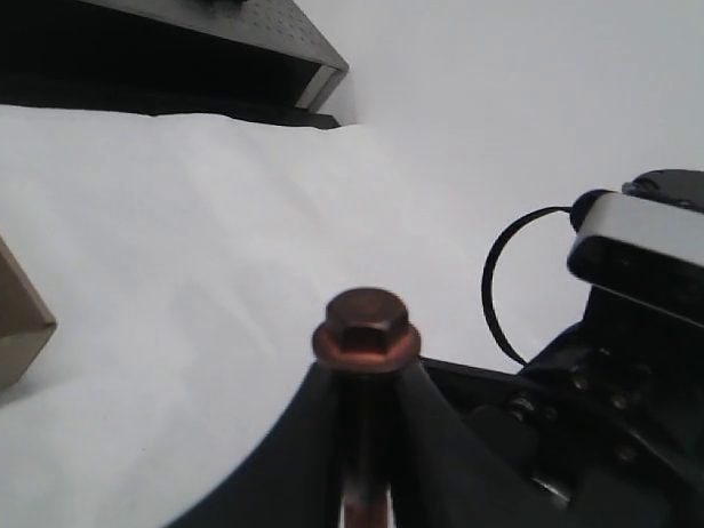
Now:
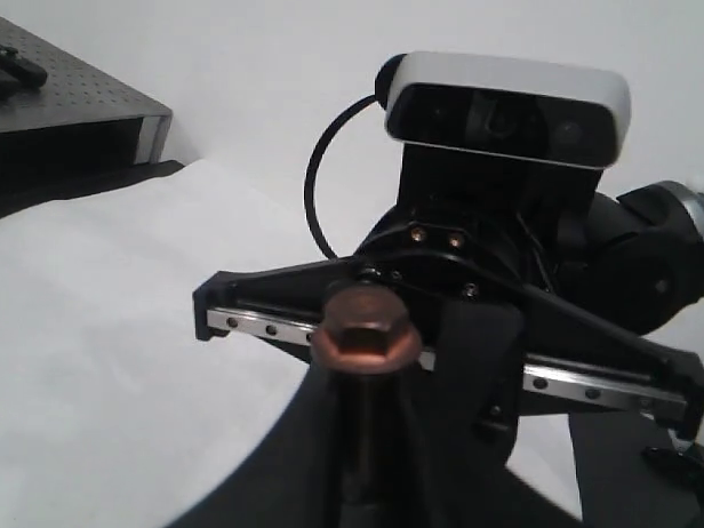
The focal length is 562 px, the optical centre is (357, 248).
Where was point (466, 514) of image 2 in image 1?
on the gripper
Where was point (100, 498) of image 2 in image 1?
[180, 433]
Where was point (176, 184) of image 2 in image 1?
[331, 144]
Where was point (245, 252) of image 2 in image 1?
[372, 231]
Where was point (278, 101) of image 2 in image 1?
[458, 93]
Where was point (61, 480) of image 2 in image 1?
[150, 398]
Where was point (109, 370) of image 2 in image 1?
[223, 302]
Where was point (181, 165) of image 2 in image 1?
[337, 123]
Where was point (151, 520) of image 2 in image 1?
[220, 477]
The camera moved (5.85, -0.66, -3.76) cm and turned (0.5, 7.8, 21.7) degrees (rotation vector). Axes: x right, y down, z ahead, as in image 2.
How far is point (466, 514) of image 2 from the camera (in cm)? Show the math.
In image 1: it moves with the camera, so can't triangulate
Depth by eye ≈ 6.5 cm
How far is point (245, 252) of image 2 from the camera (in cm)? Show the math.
In image 1: (372, 231)
Lens distortion: small
Without the rotation = (372, 231) rotated by (-0.5, -7.8, -21.7) degrees = (291, 246)
Parallax in x = 291 − 245 = 46 px
Pixels from centre = 291 − 357 = -66 px
Depth = (focal length × move right − pixels from centre × move ahead) ÷ parallax = (562 × 5.85 − (-66) × (-3.76)) ÷ 46 = (3287.7 − 248.16) ÷ 46 = 3039.54 ÷ 46 = 66.1 cm
